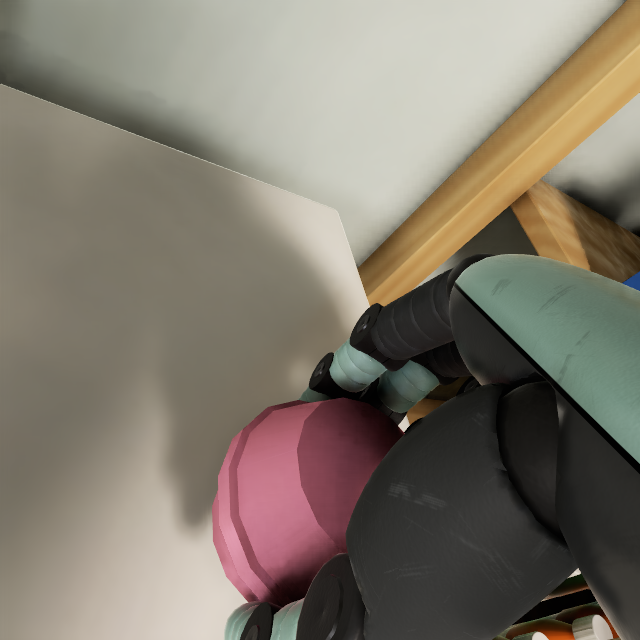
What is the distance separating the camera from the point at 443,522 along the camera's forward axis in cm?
7.4

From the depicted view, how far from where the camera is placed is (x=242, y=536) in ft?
0.441

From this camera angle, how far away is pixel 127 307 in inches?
9.35

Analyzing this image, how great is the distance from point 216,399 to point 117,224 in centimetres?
9.9

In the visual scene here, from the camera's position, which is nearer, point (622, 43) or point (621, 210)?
point (622, 43)

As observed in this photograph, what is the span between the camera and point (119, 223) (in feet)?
0.862

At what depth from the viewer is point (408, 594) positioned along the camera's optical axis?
0.078m

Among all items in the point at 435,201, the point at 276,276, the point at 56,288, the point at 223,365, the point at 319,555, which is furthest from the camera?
the point at 435,201

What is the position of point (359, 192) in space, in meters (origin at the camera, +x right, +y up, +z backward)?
(0.035, 0.112, -0.478)

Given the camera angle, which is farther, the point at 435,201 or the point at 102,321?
the point at 435,201

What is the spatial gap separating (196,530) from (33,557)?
54 millimetres

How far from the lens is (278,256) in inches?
12.70

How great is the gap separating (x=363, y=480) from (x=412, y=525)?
0.058 meters

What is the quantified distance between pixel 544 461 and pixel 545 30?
1.344 feet

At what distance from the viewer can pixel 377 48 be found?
0.369m

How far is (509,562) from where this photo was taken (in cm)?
7.1

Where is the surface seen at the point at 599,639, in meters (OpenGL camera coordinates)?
(0.249, -0.285, -0.485)

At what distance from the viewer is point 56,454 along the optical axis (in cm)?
18.5

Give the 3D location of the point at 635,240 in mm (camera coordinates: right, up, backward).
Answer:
(355, 89, -612)

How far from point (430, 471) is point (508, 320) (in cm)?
3.0

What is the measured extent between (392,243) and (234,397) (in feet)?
1.059

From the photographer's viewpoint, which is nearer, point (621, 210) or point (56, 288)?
point (56, 288)

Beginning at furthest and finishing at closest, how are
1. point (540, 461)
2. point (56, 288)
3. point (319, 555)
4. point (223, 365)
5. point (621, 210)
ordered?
point (621, 210)
point (223, 365)
point (56, 288)
point (319, 555)
point (540, 461)
